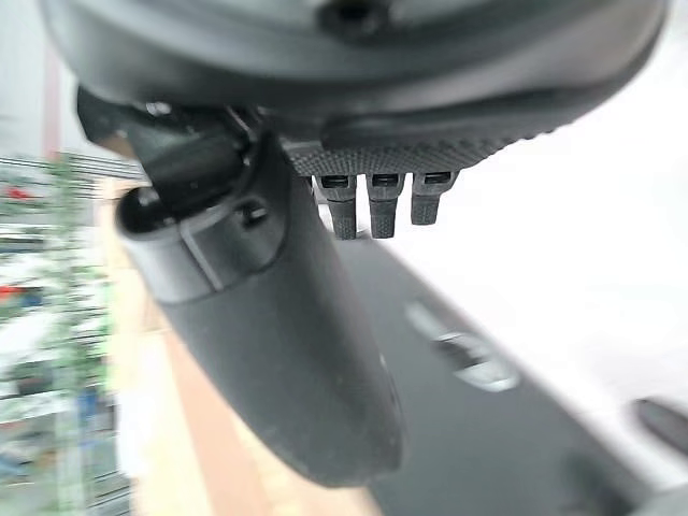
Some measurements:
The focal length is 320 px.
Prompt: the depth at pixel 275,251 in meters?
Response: The distance between the camera and pixel 275,251 comes out to 0.061 metres.

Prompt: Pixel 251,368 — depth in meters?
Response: Along the camera's viewing axis, pixel 251,368 is 0.069 metres out.

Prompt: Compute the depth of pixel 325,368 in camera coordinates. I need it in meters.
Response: Pixel 325,368 sits 0.075 metres from the camera.

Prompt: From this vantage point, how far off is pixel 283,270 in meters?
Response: The camera depth at pixel 283,270 is 0.062 metres.

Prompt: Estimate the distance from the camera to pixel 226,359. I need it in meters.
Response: Along the camera's viewing axis, pixel 226,359 is 0.069 metres out.

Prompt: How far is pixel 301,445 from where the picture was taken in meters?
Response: The camera is separated from pixel 301,445 by 0.083 metres.

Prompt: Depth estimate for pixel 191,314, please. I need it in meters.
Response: Pixel 191,314 appears at a camera distance of 0.064 metres.

